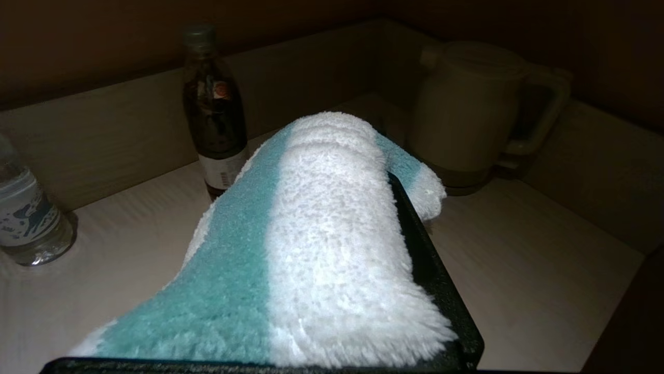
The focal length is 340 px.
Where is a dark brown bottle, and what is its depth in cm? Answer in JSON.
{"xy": [215, 111], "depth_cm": 36.1}
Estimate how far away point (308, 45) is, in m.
0.544
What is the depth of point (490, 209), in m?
0.490
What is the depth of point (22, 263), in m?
0.380
